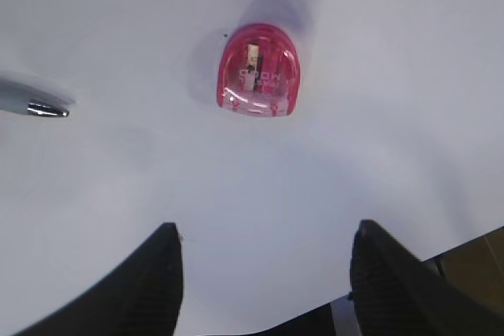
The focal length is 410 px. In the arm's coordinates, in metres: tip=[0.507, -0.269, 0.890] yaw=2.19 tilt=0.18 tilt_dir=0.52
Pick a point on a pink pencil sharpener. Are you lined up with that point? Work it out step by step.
Pink pencil sharpener: pixel (260, 65)
Going straight down, the gripper lands at: (264, 104)
Error right in the picture ≈ -0.002 m
Error up in the picture ≈ 0.018 m
Picture right, in the arm's axes = (cos(yaw), sin(yaw)) = (cos(2.19), sin(2.19)) = (-0.580, 0.814)
Picture up, in the arm's axes = (-sin(yaw), cos(yaw)) = (-0.814, -0.580)
Move = error right × picture right + error up × picture up = -0.002 × (-0.580, 0.814) + 0.018 × (-0.814, -0.580) = (-0.013, -0.012) m
New position = tip + move = (0.507, -0.269) + (-0.013, -0.012) = (0.494, -0.281) m
Length of the move = √((-0.013)² + (-0.012)²) = 0.018 m
Lined up (within 0.02 m)? 0.018 < 0.02, so yes
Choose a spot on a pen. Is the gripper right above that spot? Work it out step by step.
Pen: pixel (19, 100)
Going straight down, the gripper lands at: (264, 104)
Error right in the picture ≈ -0.113 m
Error up in the picture ≈ -0.002 m
Picture right, in the arm's axes = (cos(yaw), sin(yaw)) = (cos(2.19), sin(2.19)) = (-0.580, 0.814)
Picture up, in the arm's axes = (-sin(yaw), cos(yaw)) = (-0.814, -0.580)
Move = error right × picture right + error up × picture up = -0.113 × (-0.580, 0.814) + (-0.002) × (-0.814, -0.580) = (0.067, -0.091) m
New position = tip + move = (0.507, -0.269) + (0.067, -0.091) = (0.574, -0.360) m
Length of the move = √(0.067² + (-0.091)²) = 0.113 m
Lined up (within 0.02 m)? 0.113 ≥ 0.02, so no
